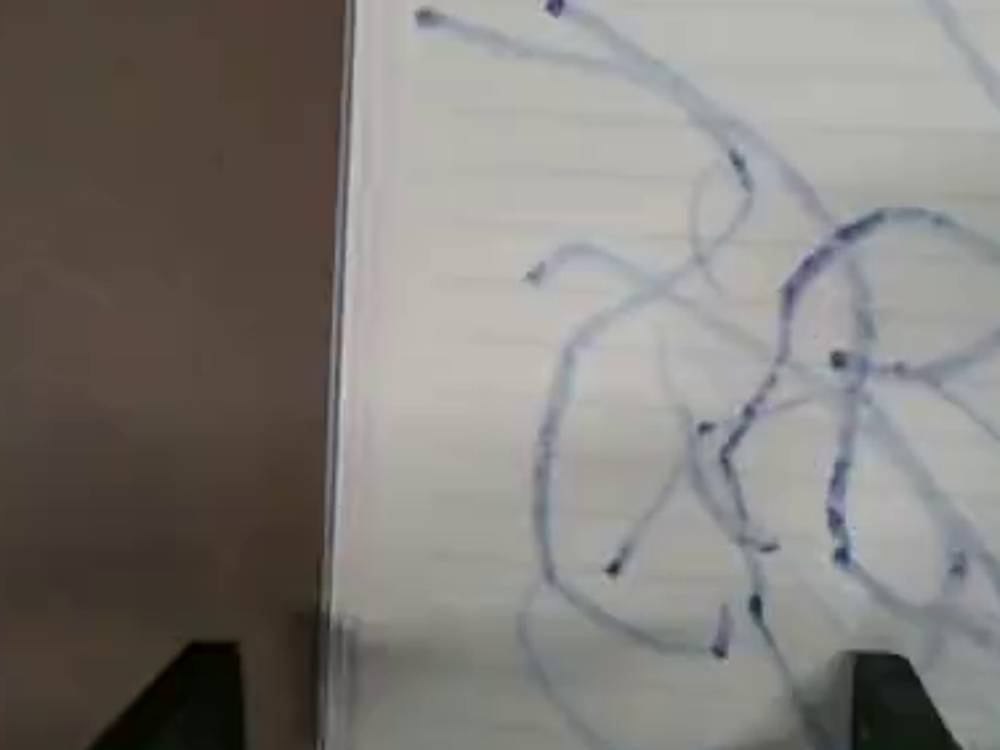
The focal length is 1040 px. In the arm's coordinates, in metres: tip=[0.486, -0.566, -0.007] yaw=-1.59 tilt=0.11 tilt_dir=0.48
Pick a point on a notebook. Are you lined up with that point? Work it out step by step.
Notebook: pixel (886, 240)
Spot straight below the gripper: (551, 663)
Error right in the image ≈ 0.047 m
Error up in the image ≈ 0.063 m
Image right, in the arm's axes = (cos(yaw), sin(yaw)) = (cos(-1.59), sin(-1.59)) = (-0.019, -1.000)
Image up, in the arm's axes = (-sin(yaw), cos(yaw)) = (1.000, -0.019)
Move = error right × image right + error up × image up = 0.047 × (-0.019, -1.000) + 0.063 × (1.000, -0.019) = (0.062, -0.048) m
Target = tip + move = (0.486, -0.566) + (0.062, -0.048) = (0.548, -0.614) m
Distance to move = √(0.062² + (-0.048)²) = 0.078 m
Lined up (within 0.02 m)? 0.078 ≥ 0.02, so no
